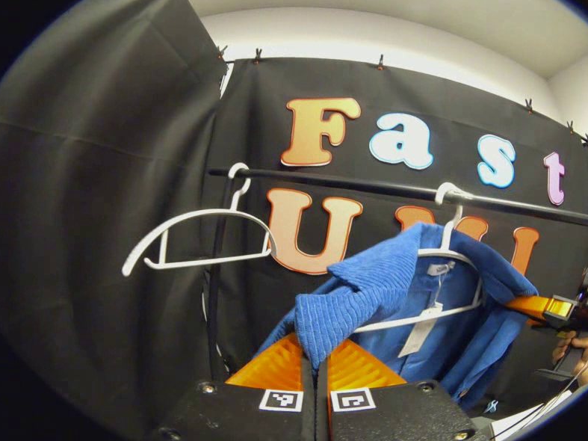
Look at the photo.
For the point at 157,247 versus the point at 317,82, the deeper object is the point at 317,82.
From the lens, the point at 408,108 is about 28 inches away.
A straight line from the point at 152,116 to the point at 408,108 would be 35 inches long.
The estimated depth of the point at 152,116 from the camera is 22 inches.
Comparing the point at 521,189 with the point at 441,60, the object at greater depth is the point at 441,60.
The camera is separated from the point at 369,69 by 30 inches.
